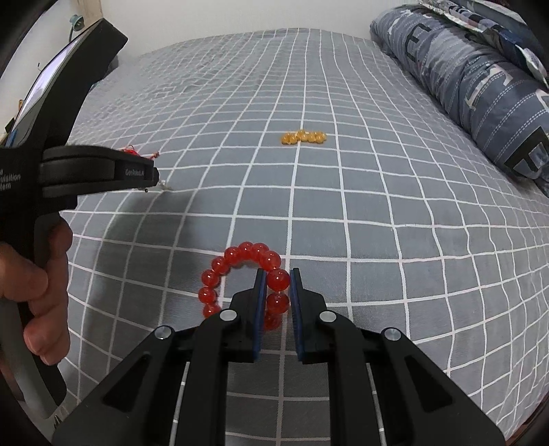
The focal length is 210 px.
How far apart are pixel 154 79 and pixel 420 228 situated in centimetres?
86.2

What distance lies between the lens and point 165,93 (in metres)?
0.421

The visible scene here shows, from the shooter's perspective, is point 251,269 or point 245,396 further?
point 251,269

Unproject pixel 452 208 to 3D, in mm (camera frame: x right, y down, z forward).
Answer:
(197, -17, 183)

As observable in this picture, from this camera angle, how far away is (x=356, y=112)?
12.48 inches

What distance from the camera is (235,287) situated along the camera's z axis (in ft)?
0.509

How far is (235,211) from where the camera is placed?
7.52 inches

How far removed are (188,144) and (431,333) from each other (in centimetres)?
35.0

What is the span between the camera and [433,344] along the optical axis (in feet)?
0.389

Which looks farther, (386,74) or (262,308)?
(386,74)

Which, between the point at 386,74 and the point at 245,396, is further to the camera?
the point at 386,74

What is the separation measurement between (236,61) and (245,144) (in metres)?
0.515

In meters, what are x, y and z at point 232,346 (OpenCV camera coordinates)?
(-0.016, 0.041, 0.061)

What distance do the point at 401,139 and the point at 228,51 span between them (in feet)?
2.388

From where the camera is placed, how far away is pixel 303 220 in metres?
0.186

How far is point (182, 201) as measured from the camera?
0.199m

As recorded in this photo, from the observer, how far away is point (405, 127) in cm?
29.2

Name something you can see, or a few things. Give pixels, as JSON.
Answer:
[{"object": "red bead bracelet", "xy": [240, 270]}]
